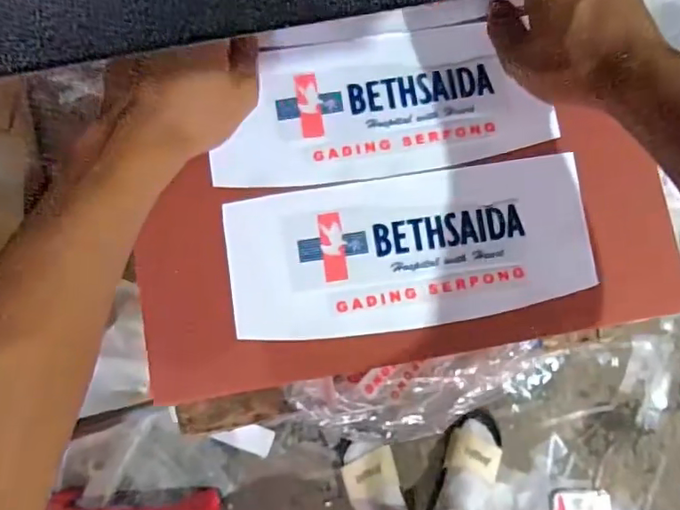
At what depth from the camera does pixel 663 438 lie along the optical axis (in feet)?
3.740

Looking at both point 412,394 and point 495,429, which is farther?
point 495,429

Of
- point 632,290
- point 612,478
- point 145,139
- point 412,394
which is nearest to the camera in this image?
point 145,139

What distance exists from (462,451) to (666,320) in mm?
530

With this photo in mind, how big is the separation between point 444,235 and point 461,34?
155 millimetres

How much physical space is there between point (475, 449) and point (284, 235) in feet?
2.862

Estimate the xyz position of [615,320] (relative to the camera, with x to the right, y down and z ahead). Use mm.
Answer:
(195, 46, 389)

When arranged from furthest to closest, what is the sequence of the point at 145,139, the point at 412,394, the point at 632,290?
the point at 412,394
the point at 632,290
the point at 145,139

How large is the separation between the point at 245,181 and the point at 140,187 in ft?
0.297

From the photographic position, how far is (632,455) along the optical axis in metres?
1.130

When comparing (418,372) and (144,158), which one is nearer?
(144,158)

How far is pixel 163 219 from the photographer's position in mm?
397

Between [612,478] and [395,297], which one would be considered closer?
[395,297]

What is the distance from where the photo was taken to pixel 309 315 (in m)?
0.394

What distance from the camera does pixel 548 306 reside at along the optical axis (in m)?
0.398

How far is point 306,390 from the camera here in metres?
0.443

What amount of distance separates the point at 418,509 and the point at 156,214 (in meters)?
0.968

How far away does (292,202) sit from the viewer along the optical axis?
409 millimetres

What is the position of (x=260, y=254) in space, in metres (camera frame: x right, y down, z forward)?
(-0.055, 0.000, 0.402)

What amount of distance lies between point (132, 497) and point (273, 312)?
0.980m

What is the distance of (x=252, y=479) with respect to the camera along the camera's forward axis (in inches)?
46.25

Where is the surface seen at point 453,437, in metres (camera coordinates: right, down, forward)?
(0.235, 0.374, 1.141)

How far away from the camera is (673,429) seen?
45.13 inches
